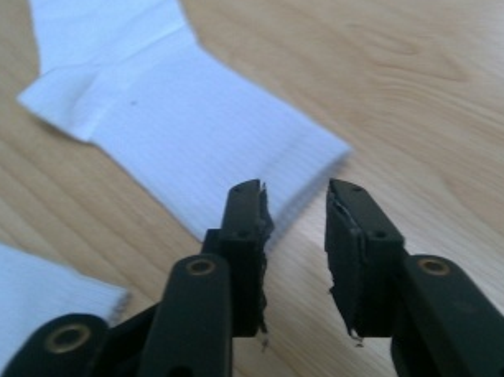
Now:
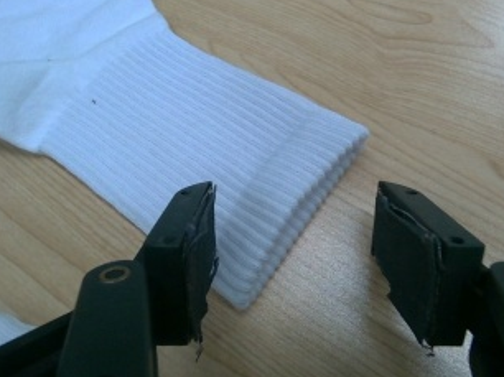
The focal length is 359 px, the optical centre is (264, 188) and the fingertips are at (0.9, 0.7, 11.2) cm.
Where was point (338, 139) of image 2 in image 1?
[325, 153]
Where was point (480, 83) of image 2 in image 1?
[448, 112]
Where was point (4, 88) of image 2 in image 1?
[63, 88]
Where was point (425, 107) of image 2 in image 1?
[401, 129]
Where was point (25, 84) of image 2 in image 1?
[80, 86]
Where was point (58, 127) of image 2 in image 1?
[105, 122]
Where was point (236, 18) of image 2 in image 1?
[254, 35]
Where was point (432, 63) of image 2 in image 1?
[412, 91]
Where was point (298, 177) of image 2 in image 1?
[291, 181]
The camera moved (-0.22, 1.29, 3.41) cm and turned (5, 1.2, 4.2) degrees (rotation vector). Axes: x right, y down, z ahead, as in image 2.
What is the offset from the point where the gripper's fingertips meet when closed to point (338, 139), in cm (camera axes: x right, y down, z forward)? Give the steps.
Same point in image 1: (325, 153)
Lens distortion: small
Corrected for the turn = (325, 153) rotated by (-5, -1.2, -4.2) degrees = (315, 180)
Parallax in y = 180 − 139 = 41 px
Pixels from centre = 180 − 188 = -8 px
Depth = (focal length × move down − pixels from centre × move ahead) ÷ parallax = (359 × 1.29 − (-8) × 3.41) ÷ 41 = (463.11 − (-27.28)) ÷ 41 = 490.39 ÷ 41 = 12.0 cm
Right of the camera = (x − centre x) × depth ÷ focal length = (338 − 264) × 12.0 ÷ 359 = 2.5 cm
Down from the camera = (y − centre y) × depth ÷ focal length = (139 − 188) × 12.0 ÷ 359 = -1.6 cm
From the fingertips = (right, down, depth) − fingertips = (2.5, -1.6, 12.0) − (0.9, 0.7, 11.2) = (1.6, -2.3, 0.8) cm
If I closed now, would that point be between the fingertips? no
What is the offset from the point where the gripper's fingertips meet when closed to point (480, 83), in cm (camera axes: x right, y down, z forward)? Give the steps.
Same point in image 1: (448, 112)
Lens distortion: small
Corrected for the turn = (448, 112) rotated by (-5, -1.2, -4.2) degrees = (431, 132)
Parallax in x = 431 − 480 = -49 px
Pixels from centre = 431 − 264 = 167 px
Depth = (focal length × move right − pixels from centre × move ahead) ÷ parallax = (359 × (-0.22) − 167 × 3.41) ÷ (-49) = (-78.98 − 569.47) ÷ (-49) = -648.45 ÷ (-49) = 13.2 cm
Right of the camera = (x − centre x) × depth ÷ focal length = (480 − 264) × 13.2 ÷ 359 = 7.9 cm
Down from the camera = (y − centre y) × depth ÷ focal length = (83 − 188) × 13.2 ÷ 359 = -3.9 cm
From the fingertips = (right, down, depth) − fingertips = (7.9, -3.9, 13.2) − (0.9, 0.7, 11.2) = (7.0, -4.6, 2.0) cm
If I closed now, would that point be between the fingertips? no
